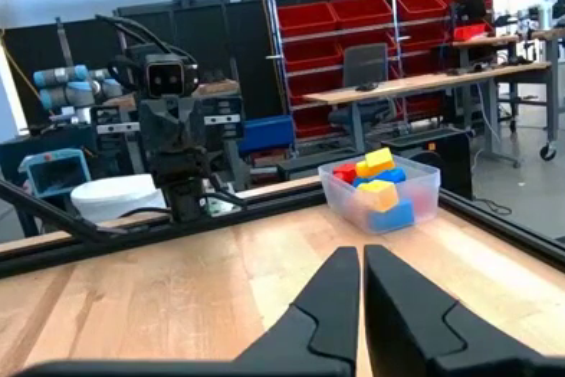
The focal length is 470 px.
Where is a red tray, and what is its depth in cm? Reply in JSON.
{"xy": [420, 6], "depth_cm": 428.8}
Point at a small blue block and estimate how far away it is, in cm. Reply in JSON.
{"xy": [386, 222], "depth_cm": 62.9}
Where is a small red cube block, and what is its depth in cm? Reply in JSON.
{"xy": [344, 171], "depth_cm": 72.9}
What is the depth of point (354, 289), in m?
0.081
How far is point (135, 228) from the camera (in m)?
0.754
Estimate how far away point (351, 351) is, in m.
0.062
